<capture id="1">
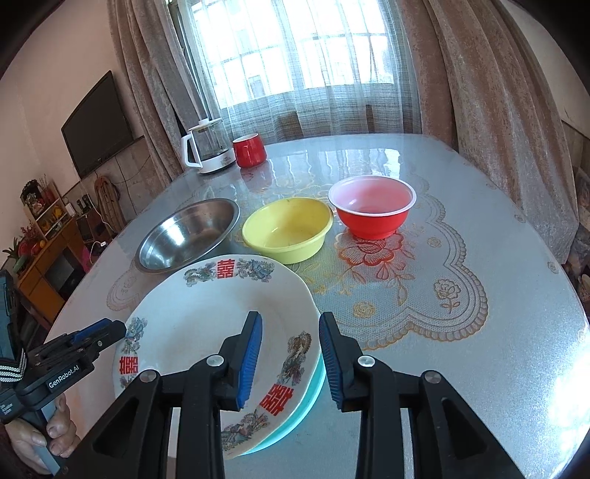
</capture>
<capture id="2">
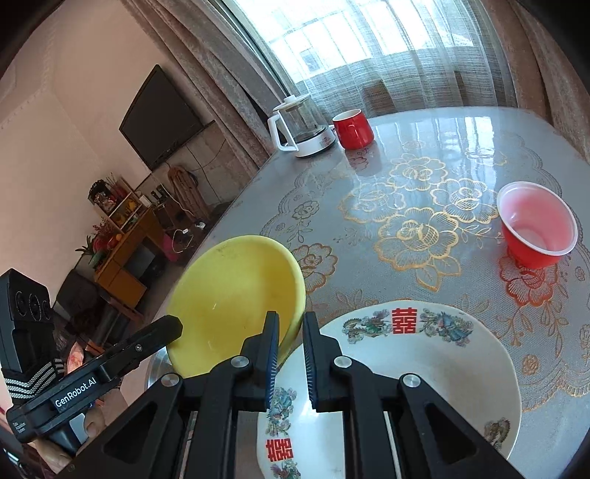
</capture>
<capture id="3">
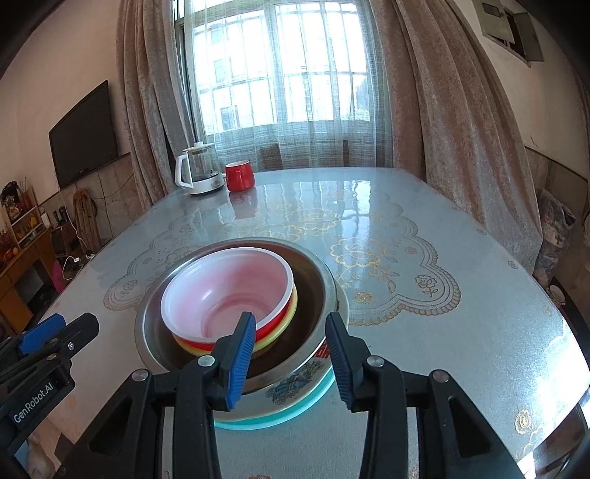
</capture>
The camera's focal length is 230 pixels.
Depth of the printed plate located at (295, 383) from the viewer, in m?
0.138
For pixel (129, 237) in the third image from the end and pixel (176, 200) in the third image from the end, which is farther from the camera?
pixel (176, 200) in the third image from the end
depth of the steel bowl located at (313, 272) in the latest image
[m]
0.197
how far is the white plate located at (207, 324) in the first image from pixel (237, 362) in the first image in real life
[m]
0.152
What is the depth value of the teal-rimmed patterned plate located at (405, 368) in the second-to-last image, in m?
0.149
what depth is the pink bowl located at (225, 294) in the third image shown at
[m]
0.231
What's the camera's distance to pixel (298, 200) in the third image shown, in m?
0.562
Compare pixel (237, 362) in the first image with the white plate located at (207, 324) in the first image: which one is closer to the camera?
pixel (237, 362) in the first image
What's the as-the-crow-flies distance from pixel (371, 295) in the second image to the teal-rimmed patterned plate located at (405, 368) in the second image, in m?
0.103
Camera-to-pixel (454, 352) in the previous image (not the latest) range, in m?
0.122
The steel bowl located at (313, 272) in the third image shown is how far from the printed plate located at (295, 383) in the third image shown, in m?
0.095
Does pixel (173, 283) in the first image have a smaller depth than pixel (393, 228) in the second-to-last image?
Yes.
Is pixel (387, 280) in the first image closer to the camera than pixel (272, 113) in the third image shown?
Yes.
